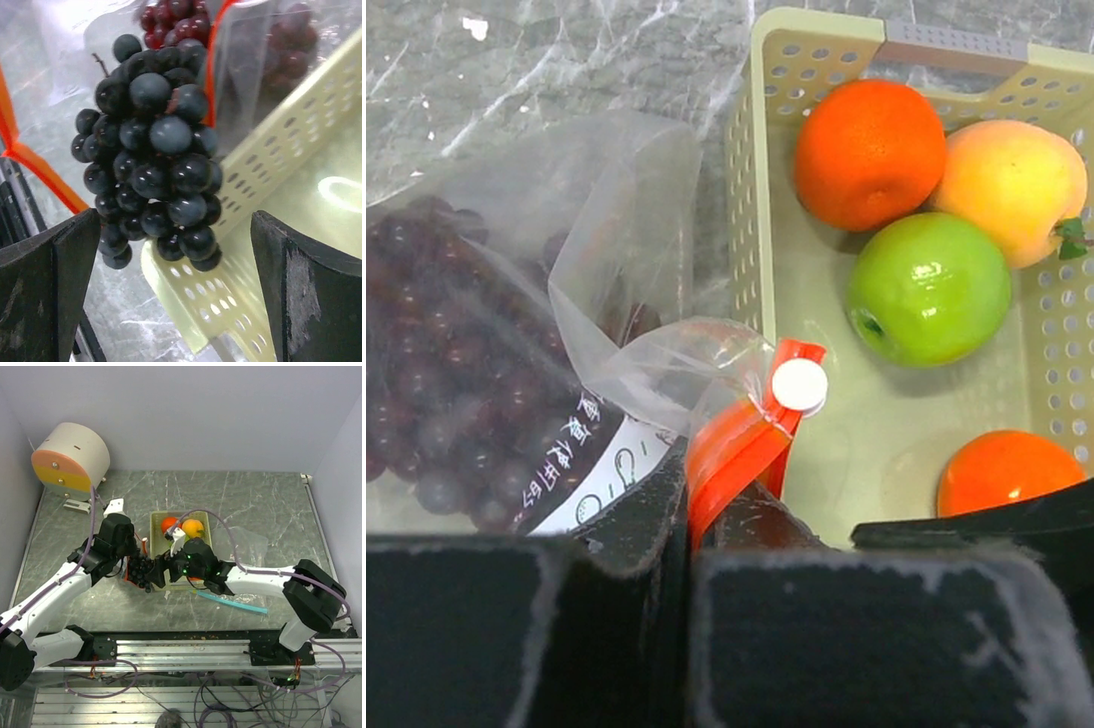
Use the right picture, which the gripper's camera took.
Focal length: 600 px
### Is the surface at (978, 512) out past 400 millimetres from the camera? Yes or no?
no

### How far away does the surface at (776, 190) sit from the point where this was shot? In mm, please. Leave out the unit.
335

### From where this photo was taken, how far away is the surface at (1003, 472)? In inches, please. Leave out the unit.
12.0

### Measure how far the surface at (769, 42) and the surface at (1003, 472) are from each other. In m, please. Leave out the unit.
0.238

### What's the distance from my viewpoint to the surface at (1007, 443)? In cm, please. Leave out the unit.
31.4

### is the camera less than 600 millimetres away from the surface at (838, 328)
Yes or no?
yes

